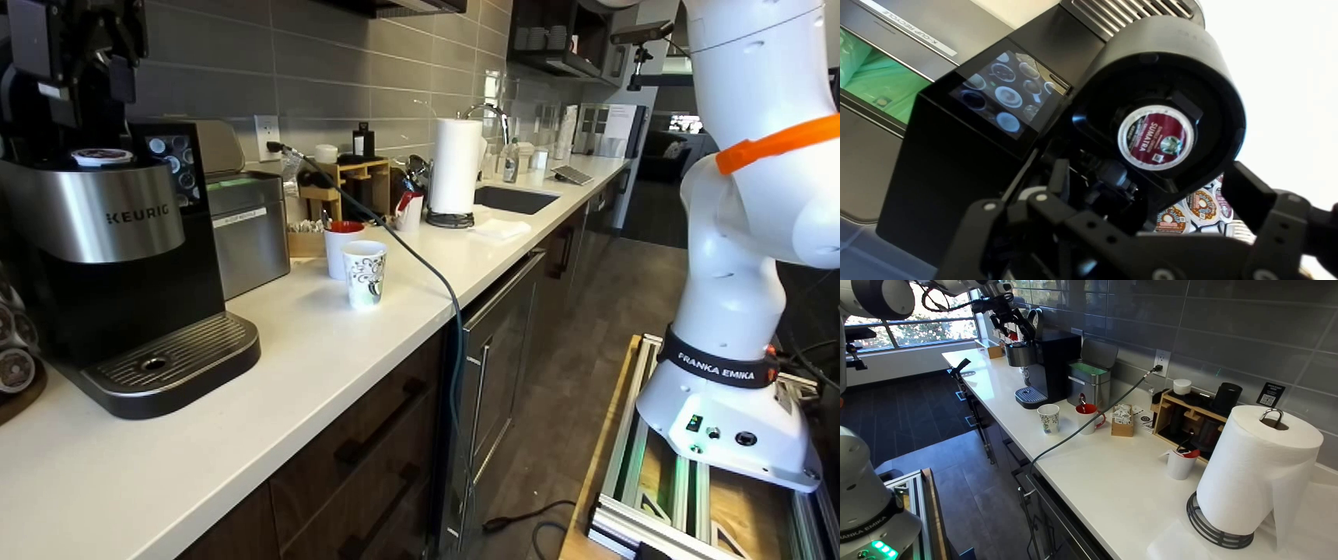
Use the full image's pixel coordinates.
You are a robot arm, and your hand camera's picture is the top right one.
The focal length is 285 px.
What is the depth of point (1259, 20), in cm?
40.6
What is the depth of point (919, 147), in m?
0.215
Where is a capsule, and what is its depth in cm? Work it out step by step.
Position in the image: (1156, 138)
Edge pixels: (1117, 137), (1194, 137)
Apparent size = 1194 - 1117 = 77 px
Real size ≈ 5.1 cm
Distance from the camera = focal length * real size / apparent size = 285 * 5.1 / 77 = 18.9 cm
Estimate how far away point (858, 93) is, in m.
0.389
